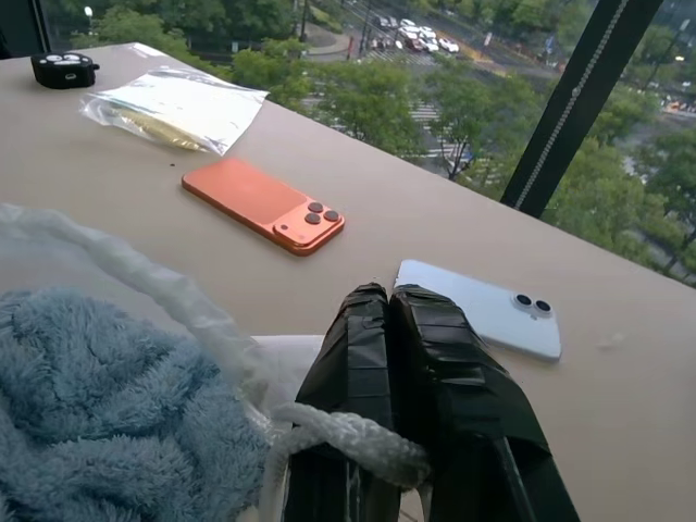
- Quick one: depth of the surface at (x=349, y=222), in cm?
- roughly 44.0 cm
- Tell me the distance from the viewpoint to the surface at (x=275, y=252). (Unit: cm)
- roughly 38.1 cm
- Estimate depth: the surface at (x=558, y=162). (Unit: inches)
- roughly 29.9 in
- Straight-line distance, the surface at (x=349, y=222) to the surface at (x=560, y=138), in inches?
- roughly 19.8 in
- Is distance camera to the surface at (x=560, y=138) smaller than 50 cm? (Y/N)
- N
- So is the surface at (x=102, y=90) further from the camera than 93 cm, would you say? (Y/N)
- N
